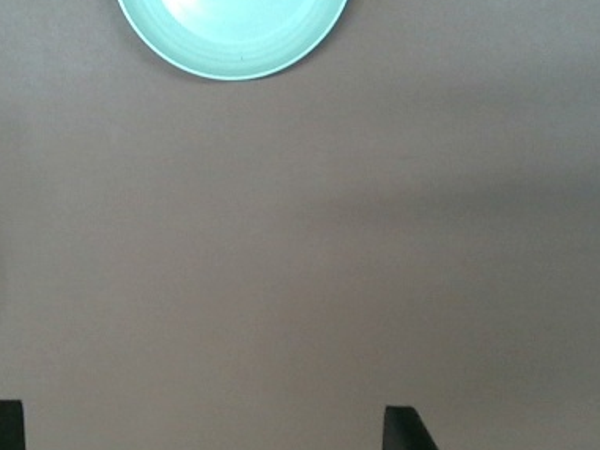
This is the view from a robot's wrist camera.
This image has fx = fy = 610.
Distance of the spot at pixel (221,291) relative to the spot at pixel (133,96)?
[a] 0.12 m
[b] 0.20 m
[b]
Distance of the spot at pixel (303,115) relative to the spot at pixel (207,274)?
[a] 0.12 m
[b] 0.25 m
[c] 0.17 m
[c]
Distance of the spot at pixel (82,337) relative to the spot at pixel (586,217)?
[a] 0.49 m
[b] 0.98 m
[a]
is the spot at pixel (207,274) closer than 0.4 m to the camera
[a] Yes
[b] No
[b]
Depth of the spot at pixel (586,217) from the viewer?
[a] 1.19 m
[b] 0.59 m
[b]
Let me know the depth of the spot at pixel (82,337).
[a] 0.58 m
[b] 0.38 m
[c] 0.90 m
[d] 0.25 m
[a]
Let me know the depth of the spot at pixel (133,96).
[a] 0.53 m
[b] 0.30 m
[a]
